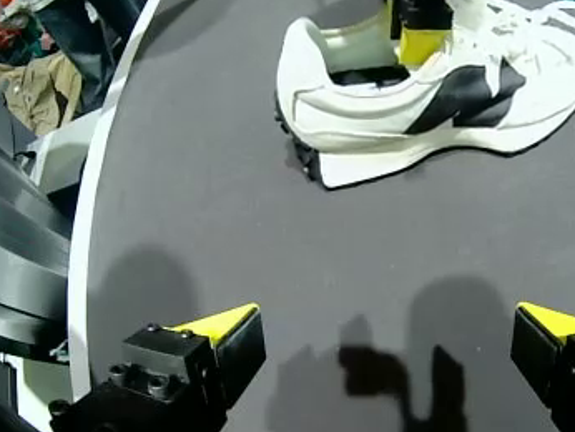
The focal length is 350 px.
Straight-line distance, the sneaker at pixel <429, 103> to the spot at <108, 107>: 42.9 cm.
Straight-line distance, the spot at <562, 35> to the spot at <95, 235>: 50.5 cm.
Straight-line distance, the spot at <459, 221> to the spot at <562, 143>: 12.9 cm.
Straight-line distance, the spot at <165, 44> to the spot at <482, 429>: 56.8 cm.
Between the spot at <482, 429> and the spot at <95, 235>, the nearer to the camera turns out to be the spot at <482, 429>.
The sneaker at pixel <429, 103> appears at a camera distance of 20.5 cm.
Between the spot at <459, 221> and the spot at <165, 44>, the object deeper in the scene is the spot at <165, 44>.
